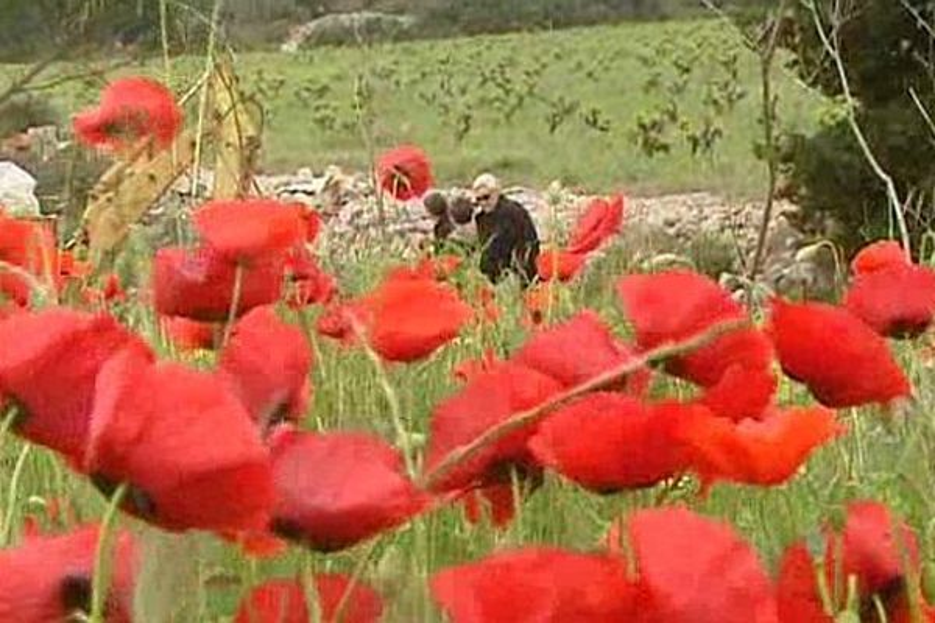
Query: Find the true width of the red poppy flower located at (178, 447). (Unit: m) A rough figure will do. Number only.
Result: 0.07
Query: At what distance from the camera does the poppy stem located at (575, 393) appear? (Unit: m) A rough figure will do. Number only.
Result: 1.20
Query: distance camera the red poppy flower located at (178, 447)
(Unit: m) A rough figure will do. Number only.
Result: 1.17
